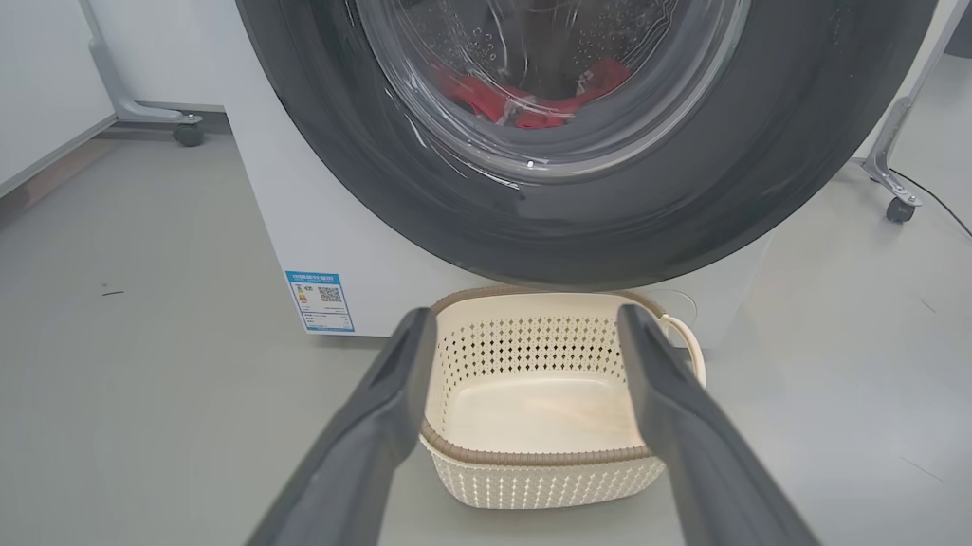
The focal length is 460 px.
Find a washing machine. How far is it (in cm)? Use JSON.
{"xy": [550, 89], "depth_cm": 41.0}
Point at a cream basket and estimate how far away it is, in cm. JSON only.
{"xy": [529, 438], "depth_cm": 48.4}
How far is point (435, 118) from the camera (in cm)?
36.8
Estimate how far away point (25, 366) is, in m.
0.489
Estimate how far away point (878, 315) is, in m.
0.680
